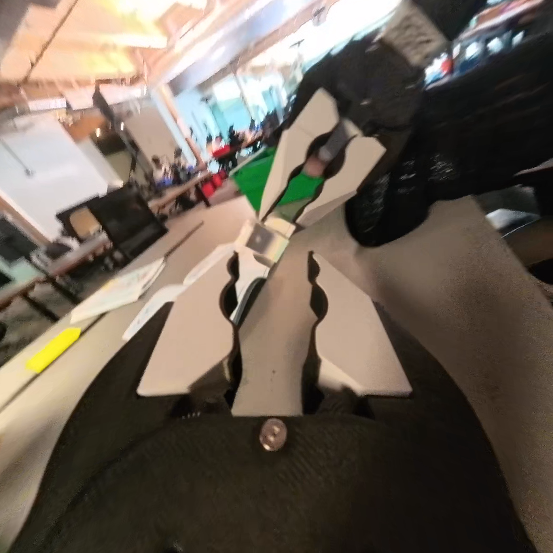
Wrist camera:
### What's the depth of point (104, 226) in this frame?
178.5 cm.

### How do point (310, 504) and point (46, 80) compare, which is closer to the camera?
Point (310, 504).

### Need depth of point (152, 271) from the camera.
51.3 cm.

